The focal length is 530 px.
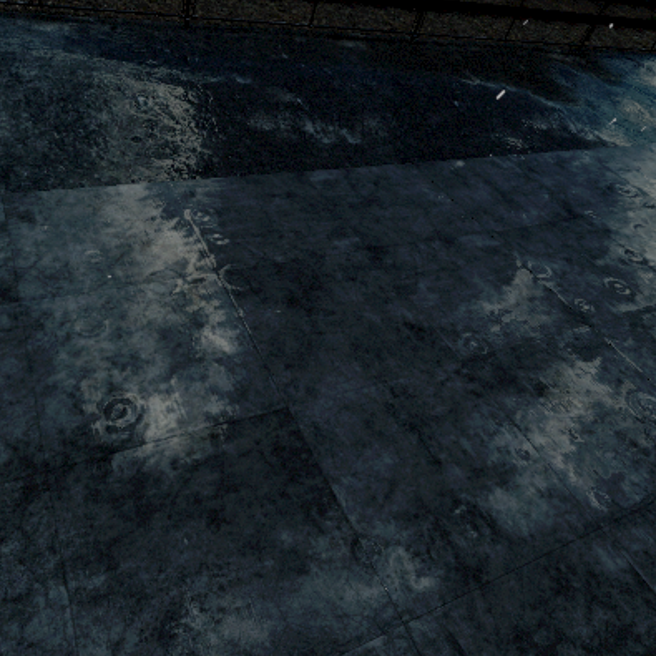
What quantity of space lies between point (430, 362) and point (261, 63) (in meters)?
5.59

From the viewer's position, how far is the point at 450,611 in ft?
8.86

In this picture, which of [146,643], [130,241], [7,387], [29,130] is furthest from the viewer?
[29,130]

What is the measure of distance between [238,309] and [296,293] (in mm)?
501

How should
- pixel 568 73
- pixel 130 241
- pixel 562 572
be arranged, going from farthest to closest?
pixel 568 73 → pixel 130 241 → pixel 562 572

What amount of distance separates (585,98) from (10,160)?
31.6 feet

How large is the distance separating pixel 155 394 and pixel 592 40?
42.7 feet

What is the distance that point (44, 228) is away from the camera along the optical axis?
3702 mm

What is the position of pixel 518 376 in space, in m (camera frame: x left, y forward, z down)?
(-1.30, 4.00, 0.33)

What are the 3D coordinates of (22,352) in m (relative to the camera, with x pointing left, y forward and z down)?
(1.83, 2.94, 0.15)

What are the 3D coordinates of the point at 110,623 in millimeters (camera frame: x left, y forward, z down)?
(938, 2195, 1261)

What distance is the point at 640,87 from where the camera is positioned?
11697 millimetres

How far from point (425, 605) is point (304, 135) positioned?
556 centimetres

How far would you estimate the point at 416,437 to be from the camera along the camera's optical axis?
3360 millimetres

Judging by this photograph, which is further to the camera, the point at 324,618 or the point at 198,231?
the point at 198,231

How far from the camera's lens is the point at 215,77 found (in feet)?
22.1

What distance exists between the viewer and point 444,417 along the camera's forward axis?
11.6 ft

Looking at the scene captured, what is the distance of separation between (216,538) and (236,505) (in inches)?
7.9

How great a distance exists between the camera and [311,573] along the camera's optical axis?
2610 mm

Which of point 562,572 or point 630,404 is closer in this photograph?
point 562,572

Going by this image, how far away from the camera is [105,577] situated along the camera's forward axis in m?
2.30

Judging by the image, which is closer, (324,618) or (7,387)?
(324,618)

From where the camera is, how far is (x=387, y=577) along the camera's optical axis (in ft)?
8.92
